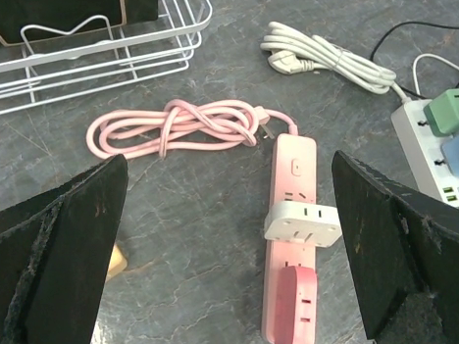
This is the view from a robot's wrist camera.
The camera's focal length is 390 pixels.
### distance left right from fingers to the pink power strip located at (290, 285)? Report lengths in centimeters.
Looks like 4.7 cm to the right.

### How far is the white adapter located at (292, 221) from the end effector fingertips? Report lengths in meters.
0.196 m from the fingertips.

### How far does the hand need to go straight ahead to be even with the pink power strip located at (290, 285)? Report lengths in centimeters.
Around 1.0 cm forward.

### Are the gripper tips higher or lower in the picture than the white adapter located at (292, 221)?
The gripper tips are higher in the picture.

